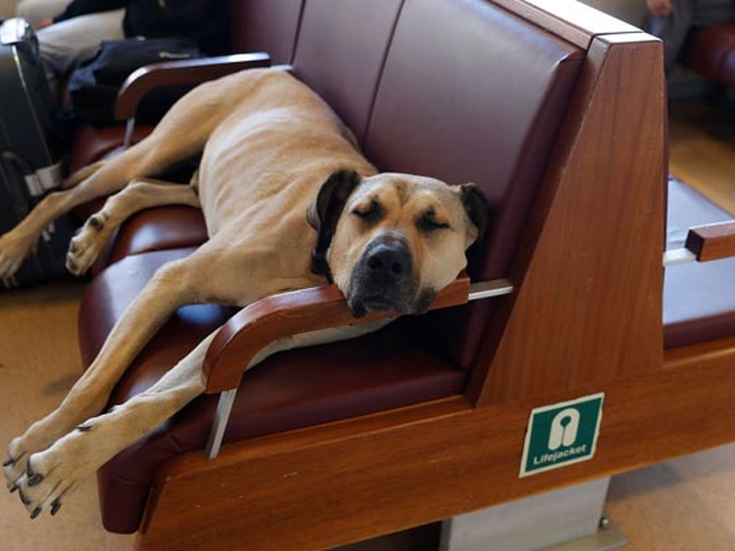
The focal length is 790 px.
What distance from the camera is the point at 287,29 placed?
2.61 metres

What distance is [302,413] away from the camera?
1461 mm

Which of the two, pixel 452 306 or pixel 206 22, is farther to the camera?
pixel 206 22

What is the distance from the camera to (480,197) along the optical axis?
1.45 m

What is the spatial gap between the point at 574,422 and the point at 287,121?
105 cm

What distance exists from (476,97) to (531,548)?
1.08m

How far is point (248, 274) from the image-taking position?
1.66 metres

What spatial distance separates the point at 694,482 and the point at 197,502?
134 centimetres

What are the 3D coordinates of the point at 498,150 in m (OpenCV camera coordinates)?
(0.24, -0.23, 1.46)

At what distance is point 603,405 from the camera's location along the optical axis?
1.64 m

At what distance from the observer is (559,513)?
185cm

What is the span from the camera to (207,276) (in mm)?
1677

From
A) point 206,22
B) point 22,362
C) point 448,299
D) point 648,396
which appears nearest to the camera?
point 448,299

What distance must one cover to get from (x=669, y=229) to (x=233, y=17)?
1.95 metres

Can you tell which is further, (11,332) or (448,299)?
(11,332)

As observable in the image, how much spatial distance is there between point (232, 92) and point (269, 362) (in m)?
1.12

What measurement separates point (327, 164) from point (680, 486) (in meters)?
1.23

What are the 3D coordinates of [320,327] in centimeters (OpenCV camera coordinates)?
(-8, 9, 140)

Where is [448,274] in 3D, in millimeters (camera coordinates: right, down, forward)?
(148, -1, 1432)

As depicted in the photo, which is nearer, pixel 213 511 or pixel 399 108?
pixel 213 511

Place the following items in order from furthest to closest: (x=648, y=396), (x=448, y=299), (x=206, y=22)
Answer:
(x=206, y=22) > (x=648, y=396) > (x=448, y=299)

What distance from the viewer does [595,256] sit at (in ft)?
4.82

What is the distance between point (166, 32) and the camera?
10.1 ft
